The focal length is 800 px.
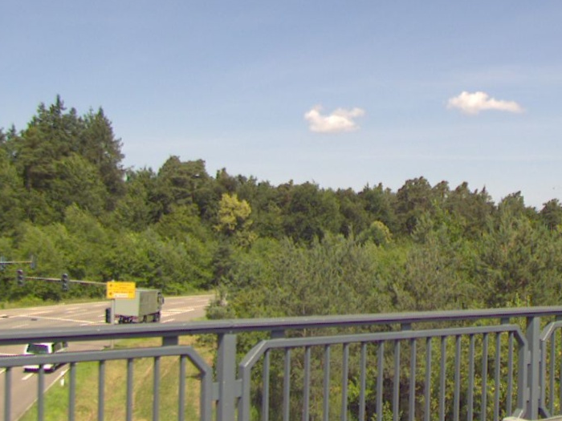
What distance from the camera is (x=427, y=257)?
119 ft

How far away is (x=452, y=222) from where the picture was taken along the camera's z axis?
47439mm

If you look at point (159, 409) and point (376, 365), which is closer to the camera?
point (376, 365)

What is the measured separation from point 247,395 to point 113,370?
549 inches

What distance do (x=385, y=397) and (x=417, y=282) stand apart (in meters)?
6.54

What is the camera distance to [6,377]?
50.7 m

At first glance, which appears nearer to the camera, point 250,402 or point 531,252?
point 531,252

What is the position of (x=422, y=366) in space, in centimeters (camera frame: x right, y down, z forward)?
(243, 255, 1333)

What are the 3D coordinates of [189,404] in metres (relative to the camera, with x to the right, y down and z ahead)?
(-5.28, 10.88, 46.35)

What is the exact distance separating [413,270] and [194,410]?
16088 mm

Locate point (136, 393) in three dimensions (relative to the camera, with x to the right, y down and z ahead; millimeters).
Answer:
(-8877, 10975, 49858)

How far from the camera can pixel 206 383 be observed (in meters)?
52.6

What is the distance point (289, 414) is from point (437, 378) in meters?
30.4

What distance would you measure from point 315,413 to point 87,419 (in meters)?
12.8

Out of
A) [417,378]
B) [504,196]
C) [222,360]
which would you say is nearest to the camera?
[417,378]

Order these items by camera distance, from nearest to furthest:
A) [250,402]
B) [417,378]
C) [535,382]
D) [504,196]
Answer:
[535,382] < [417,378] < [504,196] < [250,402]

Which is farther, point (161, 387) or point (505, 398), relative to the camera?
point (161, 387)

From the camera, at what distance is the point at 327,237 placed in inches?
1761

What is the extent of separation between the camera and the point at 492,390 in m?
12.1

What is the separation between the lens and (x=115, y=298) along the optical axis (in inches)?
3043

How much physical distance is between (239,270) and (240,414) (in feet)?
74.0

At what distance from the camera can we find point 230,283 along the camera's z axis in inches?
2459

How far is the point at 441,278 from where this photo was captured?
3594 centimetres
